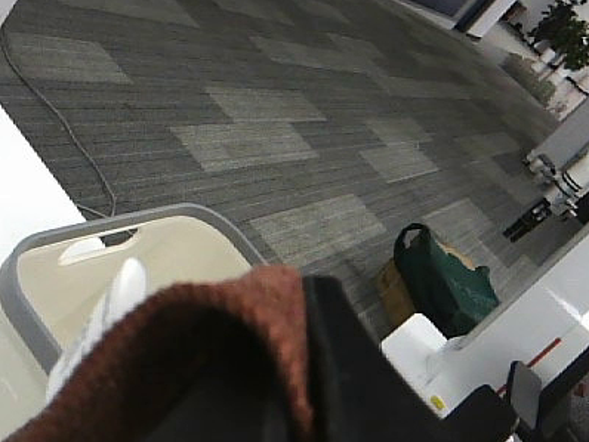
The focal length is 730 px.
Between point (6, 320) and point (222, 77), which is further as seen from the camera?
point (222, 77)

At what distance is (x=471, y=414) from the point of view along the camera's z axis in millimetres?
1413

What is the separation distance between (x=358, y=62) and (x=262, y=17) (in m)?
0.990

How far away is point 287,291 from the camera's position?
0.110m

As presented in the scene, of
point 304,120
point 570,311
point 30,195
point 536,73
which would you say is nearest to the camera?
point 30,195

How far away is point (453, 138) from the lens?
5504 mm

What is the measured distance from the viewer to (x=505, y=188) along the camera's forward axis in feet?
17.541

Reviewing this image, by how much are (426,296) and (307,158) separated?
1067 millimetres

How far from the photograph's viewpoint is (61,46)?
2768 mm

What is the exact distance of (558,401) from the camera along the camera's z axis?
1634mm

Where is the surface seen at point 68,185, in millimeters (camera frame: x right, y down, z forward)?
(-676, -107, 2193)

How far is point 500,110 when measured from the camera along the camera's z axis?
7025 mm

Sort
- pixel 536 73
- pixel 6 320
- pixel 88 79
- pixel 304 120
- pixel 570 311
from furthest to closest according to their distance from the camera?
pixel 536 73
pixel 304 120
pixel 88 79
pixel 570 311
pixel 6 320

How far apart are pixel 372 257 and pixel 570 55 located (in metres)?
4.908

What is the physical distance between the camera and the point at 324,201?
3.251 meters

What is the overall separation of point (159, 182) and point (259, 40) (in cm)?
204.8

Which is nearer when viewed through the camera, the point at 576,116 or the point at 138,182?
the point at 138,182

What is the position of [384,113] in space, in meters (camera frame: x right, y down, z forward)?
(0.598, -0.719, 4.823)

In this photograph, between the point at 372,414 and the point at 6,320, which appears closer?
the point at 372,414

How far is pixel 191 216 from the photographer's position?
0.663 metres

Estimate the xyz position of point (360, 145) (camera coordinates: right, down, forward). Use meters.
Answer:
(0.369, -0.421, 4.058)

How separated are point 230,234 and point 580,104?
6750mm

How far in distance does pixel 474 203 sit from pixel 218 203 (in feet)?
7.884
